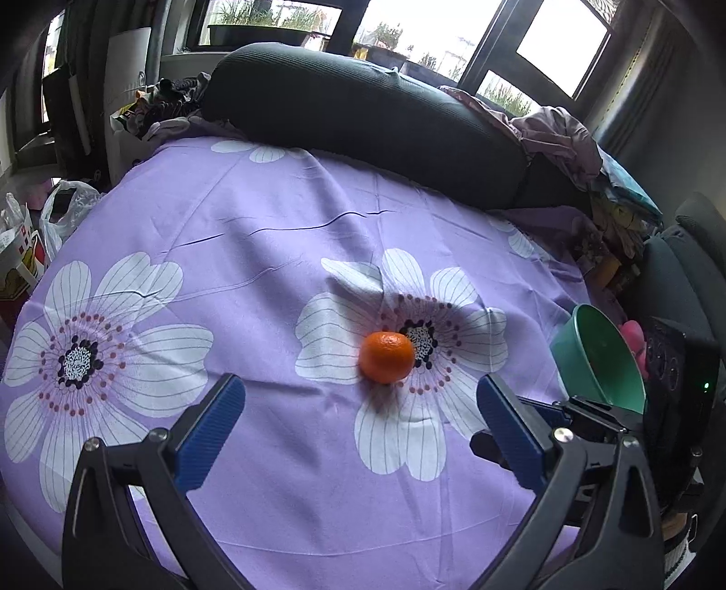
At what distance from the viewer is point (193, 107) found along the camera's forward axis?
0.402 m

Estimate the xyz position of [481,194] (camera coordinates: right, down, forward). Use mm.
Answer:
(273, -239, 577)

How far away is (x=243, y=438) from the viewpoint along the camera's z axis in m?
0.151

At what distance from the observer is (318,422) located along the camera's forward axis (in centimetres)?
16.4

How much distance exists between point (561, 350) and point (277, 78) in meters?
0.665

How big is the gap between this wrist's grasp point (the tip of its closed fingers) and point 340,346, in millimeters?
87

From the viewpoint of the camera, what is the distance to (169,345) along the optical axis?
0.584 feet

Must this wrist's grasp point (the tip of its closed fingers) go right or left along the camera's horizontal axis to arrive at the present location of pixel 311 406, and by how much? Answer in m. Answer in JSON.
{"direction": "left", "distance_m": 0.034}

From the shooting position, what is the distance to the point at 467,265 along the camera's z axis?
1.275ft

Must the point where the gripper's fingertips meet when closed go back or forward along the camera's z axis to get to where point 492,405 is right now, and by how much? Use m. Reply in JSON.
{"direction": "back", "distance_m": 0.037}

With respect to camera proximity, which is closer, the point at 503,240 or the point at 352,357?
the point at 352,357

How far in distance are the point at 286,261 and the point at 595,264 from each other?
748mm

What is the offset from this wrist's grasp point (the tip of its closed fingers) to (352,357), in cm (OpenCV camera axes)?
(-0.9, 1.5, 9.3)

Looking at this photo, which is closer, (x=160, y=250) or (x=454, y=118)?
(x=160, y=250)

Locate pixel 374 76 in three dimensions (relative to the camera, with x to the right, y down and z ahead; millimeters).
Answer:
(20, -456, 441)

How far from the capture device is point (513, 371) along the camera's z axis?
0.278 meters

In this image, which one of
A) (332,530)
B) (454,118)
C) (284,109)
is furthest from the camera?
(454,118)

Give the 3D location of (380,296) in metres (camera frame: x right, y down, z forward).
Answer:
(0.014, -0.001, 0.256)

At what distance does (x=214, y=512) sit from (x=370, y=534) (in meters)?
0.098

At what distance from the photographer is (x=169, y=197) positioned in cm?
27.3

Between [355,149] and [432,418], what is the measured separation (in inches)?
19.44

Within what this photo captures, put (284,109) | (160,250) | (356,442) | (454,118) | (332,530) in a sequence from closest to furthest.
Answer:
(332,530), (356,442), (160,250), (284,109), (454,118)

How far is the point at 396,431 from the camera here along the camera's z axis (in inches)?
7.92

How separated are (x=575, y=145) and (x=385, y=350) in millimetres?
729

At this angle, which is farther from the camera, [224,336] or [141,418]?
[224,336]

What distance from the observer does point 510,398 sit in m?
0.087

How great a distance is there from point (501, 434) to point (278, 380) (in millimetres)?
146
